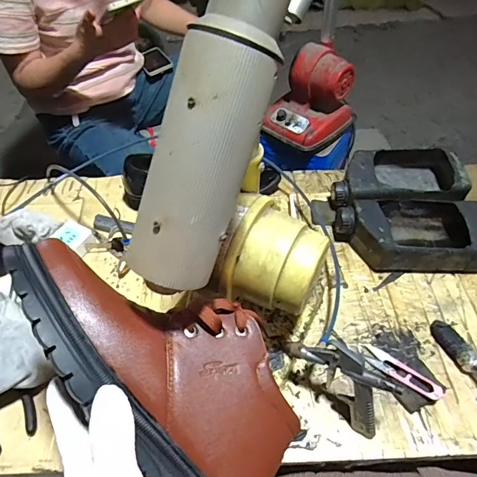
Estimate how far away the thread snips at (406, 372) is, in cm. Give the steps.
Opposite edges: (361, 345), (442, 396)
Actual size ~ 12.2 cm
Apparent size = sqrt((442 - 361)**2 + (396 - 345)**2) = 96 px
Focal length ~ 390 px
Distance from the camera = focal length * actual size / apparent size = 390 * 12.2 / 96 = 49.6 cm
